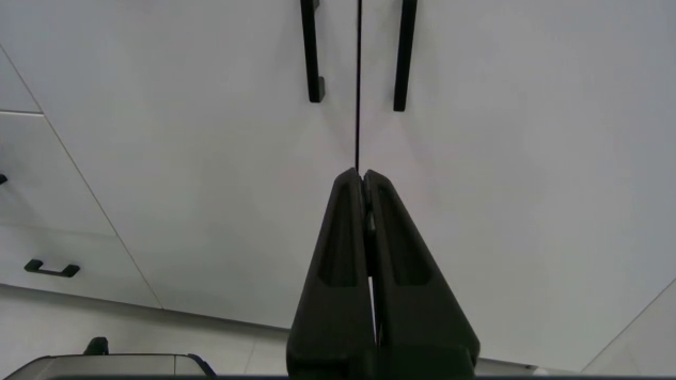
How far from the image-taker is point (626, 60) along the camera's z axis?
0.258 m

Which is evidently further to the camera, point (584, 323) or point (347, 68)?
point (584, 323)

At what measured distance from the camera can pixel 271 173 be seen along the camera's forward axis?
39.9 centimetres

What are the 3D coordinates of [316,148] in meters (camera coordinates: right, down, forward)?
(-0.022, -0.043, 0.365)

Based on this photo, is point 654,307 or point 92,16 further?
point 654,307

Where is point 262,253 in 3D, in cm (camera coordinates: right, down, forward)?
(-10.9, 9.3, 49.8)

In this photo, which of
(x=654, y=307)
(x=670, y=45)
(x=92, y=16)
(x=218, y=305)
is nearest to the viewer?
(x=670, y=45)

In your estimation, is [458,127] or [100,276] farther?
[100,276]

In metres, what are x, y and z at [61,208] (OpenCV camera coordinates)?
(-0.424, 0.029, 0.524)

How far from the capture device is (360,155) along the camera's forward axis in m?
0.356

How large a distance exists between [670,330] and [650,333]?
27 mm

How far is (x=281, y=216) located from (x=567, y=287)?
0.369 m

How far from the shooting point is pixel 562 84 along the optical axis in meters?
0.277

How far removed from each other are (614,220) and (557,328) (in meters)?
0.209

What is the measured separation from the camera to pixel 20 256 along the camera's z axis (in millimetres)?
653

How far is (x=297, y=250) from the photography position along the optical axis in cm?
47.7

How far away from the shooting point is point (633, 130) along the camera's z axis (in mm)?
291

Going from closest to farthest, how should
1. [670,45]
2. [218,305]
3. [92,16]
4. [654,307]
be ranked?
[670,45], [92,16], [654,307], [218,305]

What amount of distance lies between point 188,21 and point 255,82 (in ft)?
0.251

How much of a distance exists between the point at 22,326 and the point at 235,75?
0.850m

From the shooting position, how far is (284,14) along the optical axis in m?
0.285

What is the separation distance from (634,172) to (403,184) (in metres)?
0.212

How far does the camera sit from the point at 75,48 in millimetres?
344
